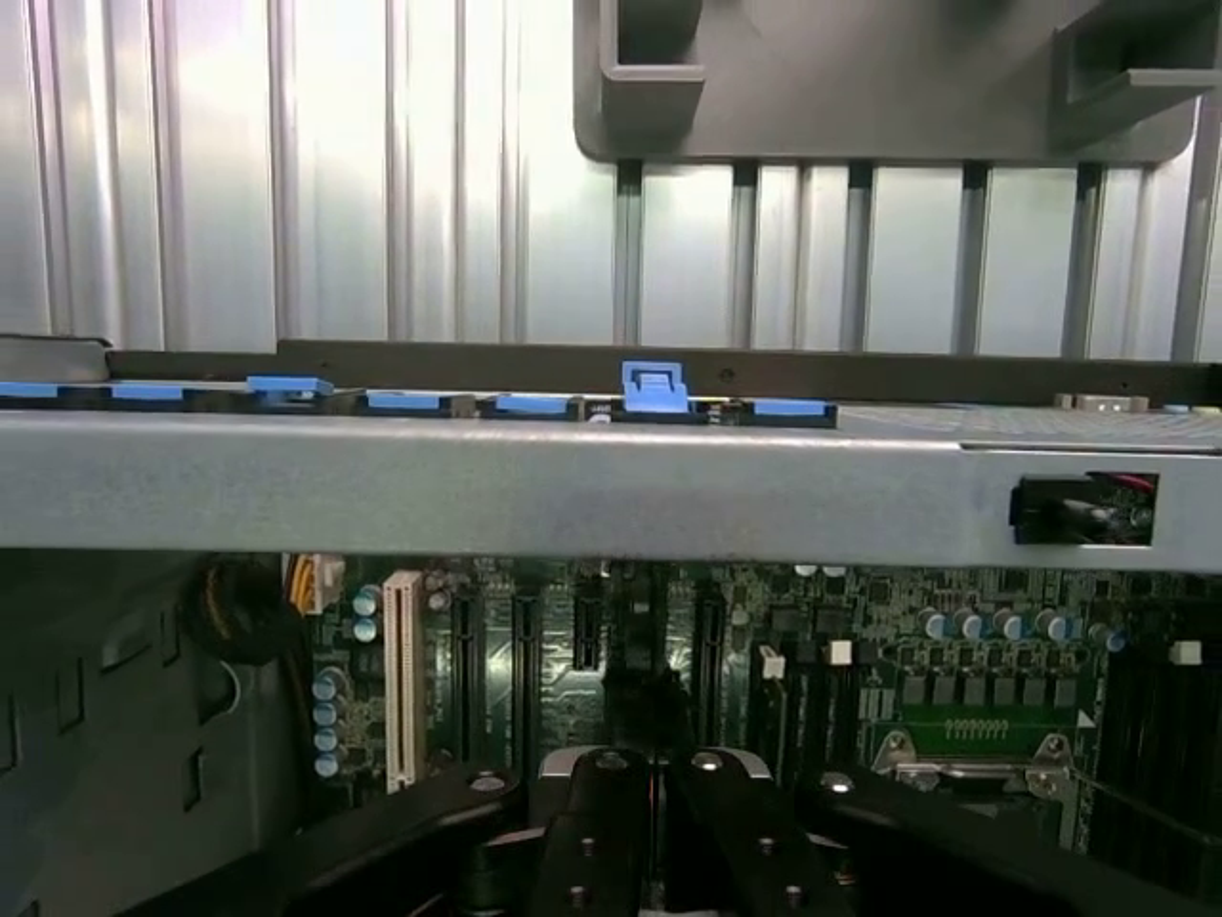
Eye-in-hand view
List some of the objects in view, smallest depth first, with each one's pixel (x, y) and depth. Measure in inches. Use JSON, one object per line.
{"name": "gray plastic tray", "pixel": [674, 81], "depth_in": 8.4}
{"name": "green motherboard", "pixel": [421, 667], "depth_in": 9.9}

